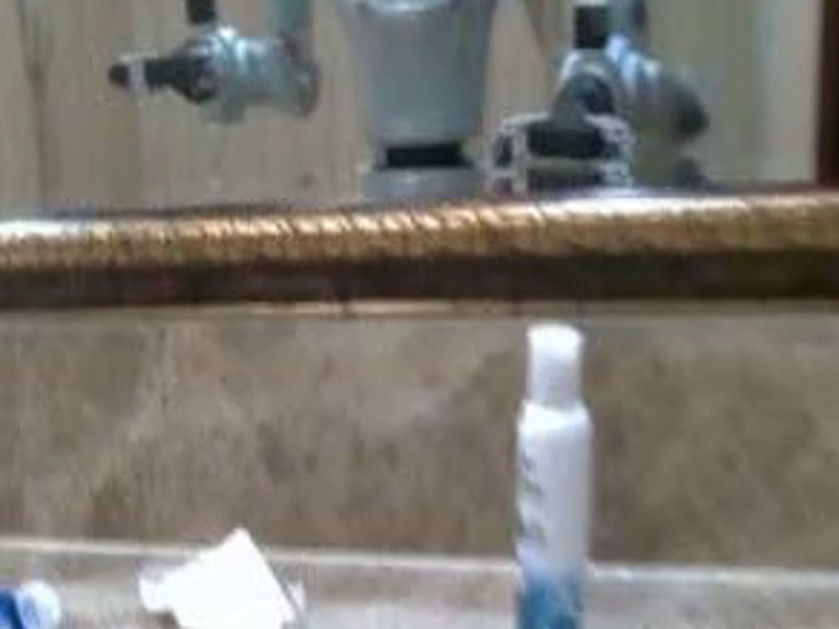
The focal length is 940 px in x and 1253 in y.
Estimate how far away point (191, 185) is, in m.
2.32
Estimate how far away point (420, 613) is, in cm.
56.5
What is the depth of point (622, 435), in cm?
57.1
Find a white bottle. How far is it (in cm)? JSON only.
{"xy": [553, 420], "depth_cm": 48.2}
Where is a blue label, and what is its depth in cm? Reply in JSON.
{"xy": [547, 601], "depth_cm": 49.7}
